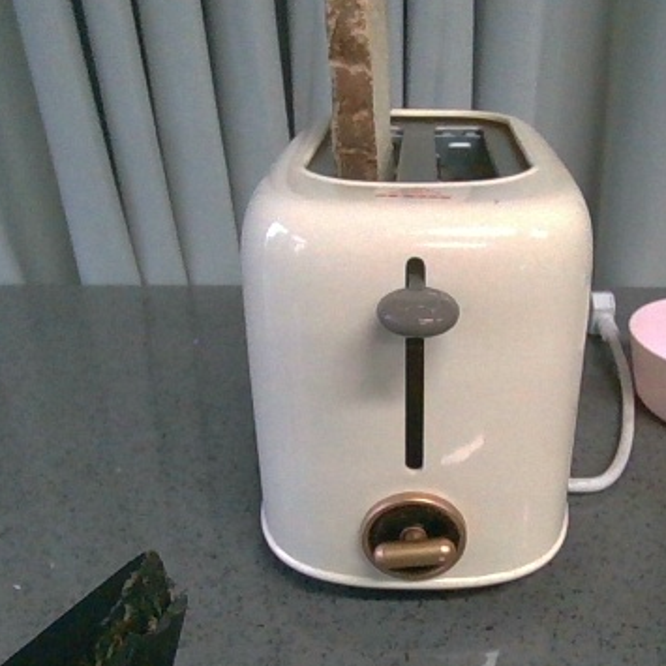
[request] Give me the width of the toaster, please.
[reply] approx. 11.8 cm
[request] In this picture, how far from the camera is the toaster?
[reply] approx. 22.1 cm
